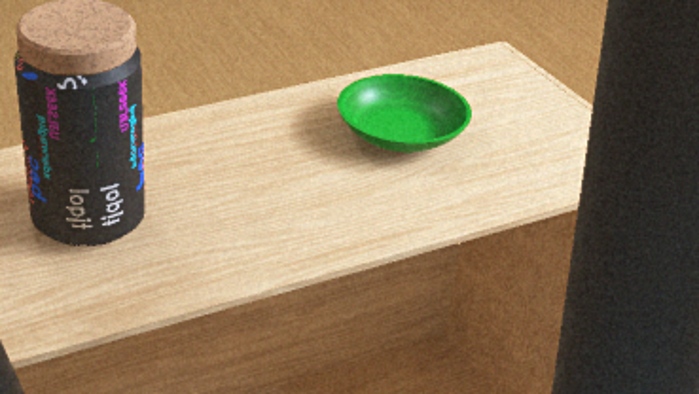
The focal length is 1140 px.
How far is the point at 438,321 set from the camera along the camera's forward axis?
3.436 feet

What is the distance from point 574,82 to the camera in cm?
287.0

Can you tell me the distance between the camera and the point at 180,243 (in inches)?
25.88

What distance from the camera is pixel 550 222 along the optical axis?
88.9cm

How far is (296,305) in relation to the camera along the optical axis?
93.9 cm

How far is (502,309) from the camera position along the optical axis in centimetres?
96.9

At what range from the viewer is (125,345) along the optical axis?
865 millimetres

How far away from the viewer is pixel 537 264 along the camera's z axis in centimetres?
91.4
